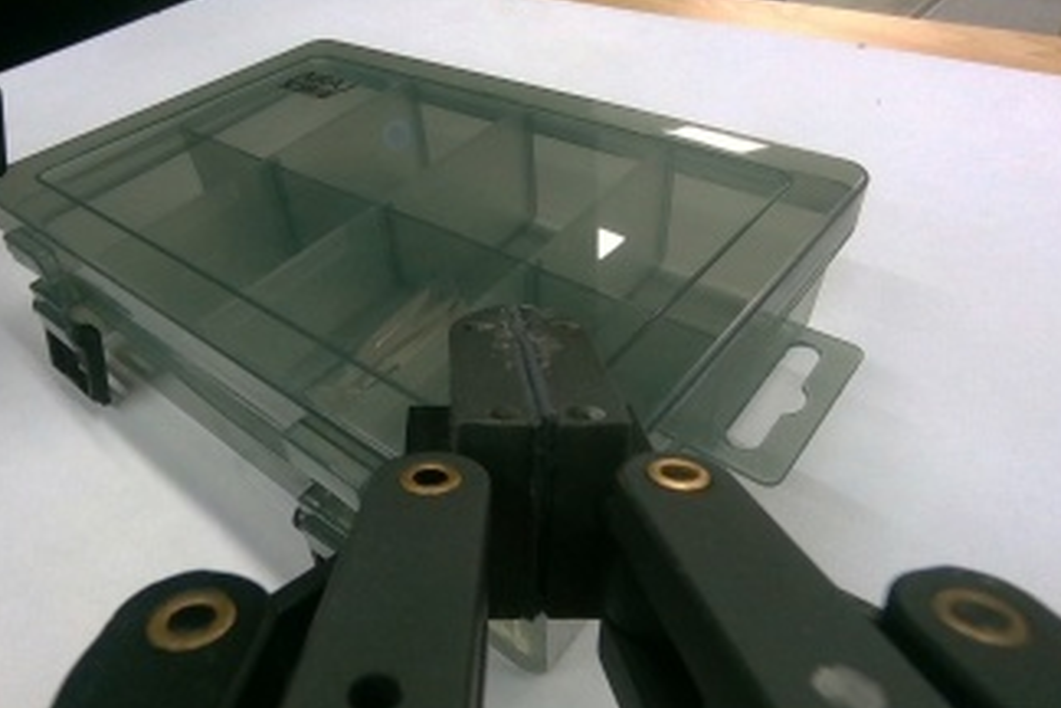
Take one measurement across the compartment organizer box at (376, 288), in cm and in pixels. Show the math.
Physical size ≈ 21.1 cm
Endpoints: (49, 341), (857, 211)
Apparent size = √((857 − 49)² + (341 − 211)²) = 818 px
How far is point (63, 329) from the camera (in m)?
0.189
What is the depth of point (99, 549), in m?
0.169
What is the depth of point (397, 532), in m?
0.066
